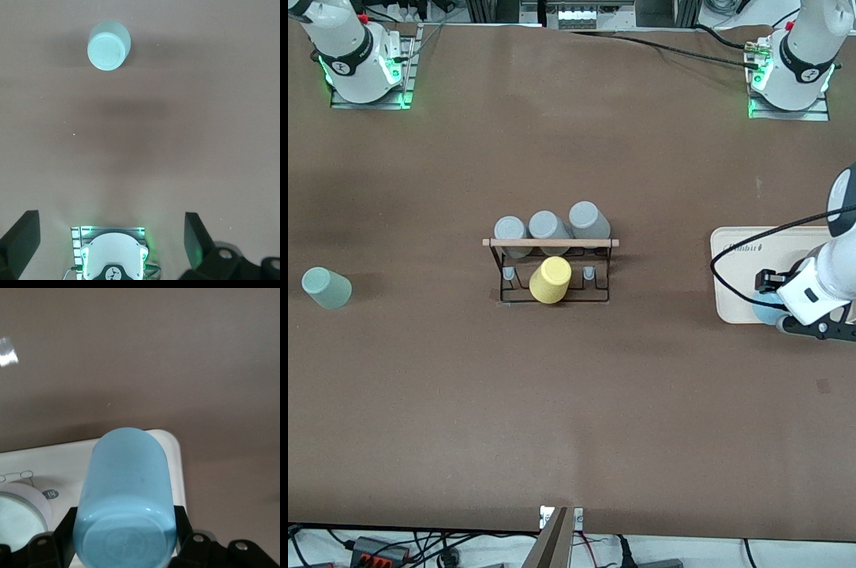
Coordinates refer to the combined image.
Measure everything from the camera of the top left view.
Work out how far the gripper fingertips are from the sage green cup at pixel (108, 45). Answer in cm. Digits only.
26.5

